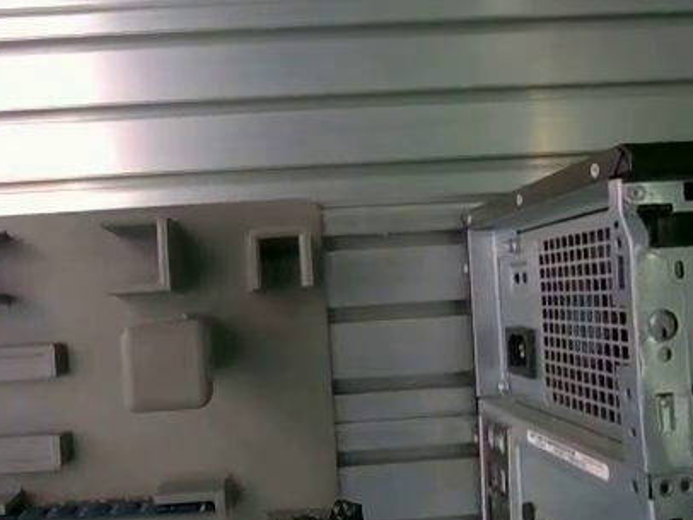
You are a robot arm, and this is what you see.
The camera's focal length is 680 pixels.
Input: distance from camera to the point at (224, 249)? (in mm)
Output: About 363 mm from the camera.
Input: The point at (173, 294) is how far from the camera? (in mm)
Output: 357 mm.
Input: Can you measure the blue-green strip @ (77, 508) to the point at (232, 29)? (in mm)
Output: roughly 273 mm
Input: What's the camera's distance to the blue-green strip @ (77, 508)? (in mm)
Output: The blue-green strip @ (77, 508) sits about 335 mm away.
